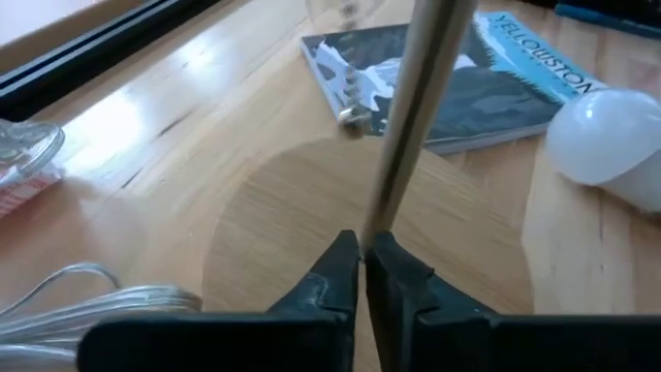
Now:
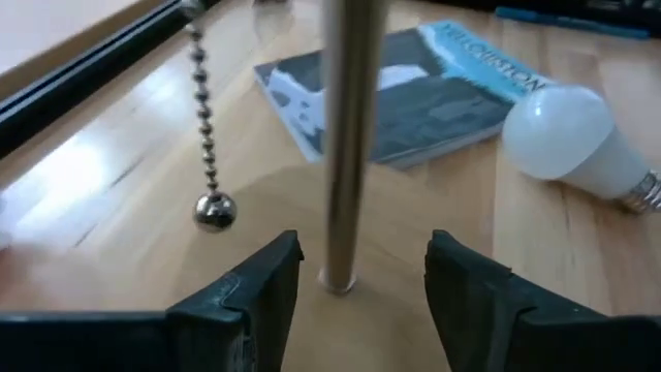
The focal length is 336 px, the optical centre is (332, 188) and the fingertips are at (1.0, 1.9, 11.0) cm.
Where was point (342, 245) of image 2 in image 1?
[384, 224]
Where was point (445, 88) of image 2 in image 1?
[492, 81]
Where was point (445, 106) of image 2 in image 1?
[490, 99]
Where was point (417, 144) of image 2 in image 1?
[458, 133]
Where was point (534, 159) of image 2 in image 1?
[576, 162]
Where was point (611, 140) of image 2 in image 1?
out of view
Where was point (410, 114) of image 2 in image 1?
[454, 102]
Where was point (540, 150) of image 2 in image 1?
[585, 153]
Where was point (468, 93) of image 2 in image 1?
[515, 89]
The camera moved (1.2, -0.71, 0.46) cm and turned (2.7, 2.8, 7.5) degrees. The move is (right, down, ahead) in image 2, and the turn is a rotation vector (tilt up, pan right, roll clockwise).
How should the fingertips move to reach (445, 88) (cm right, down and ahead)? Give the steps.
Match in image 1: (492, 81)
Lens distortion: small, but the shift is too small to rely on once the turn is undone
Depth by eye: about 27.6 cm
Right of the camera = (x - centre x) * depth / focal length = (445 - 332) * 27.6 / 336 = 9.3 cm
Down from the camera = (y - centre y) * depth / focal length = (88 - 188) * 27.6 / 336 = -8.2 cm
From the fingertips = (right, down, depth) - fingertips = (9.3, -8.2, 27.6) - (1.0, 1.9, 11.0) = (8.3, -10.1, 16.6) cm
Between the fingers? no
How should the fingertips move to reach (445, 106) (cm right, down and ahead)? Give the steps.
Match in image 1: (490, 99)
Lens distortion: small, but the shift is too small to rely on once the turn is undone
Depth by eye: about 26.0 cm
Right of the camera = (x - centre x) * depth / focal length = (445 - 332) * 26.0 / 336 = 8.7 cm
Down from the camera = (y - centre y) * depth / focal length = (106 - 188) * 26.0 / 336 = -6.3 cm
From the fingertips = (right, down, depth) - fingertips = (8.7, -6.3, 26.0) - (1.0, 1.9, 11.0) = (7.7, -8.2, 15.0) cm
Between the fingers? no
